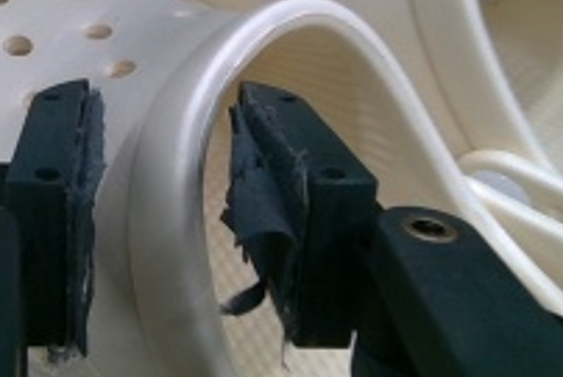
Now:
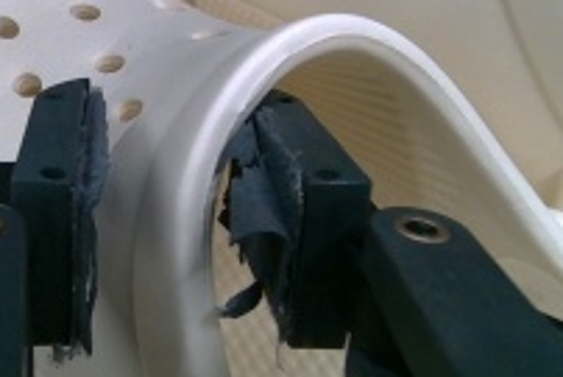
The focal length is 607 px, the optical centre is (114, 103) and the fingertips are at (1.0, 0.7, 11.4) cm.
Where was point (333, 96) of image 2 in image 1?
[297, 69]
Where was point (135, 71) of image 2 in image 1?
[122, 40]
